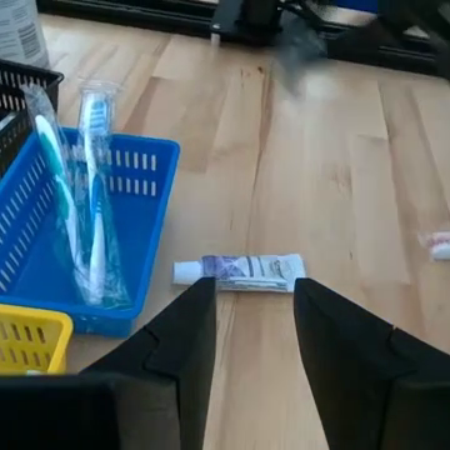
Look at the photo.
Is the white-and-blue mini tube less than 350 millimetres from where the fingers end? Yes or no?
Yes.

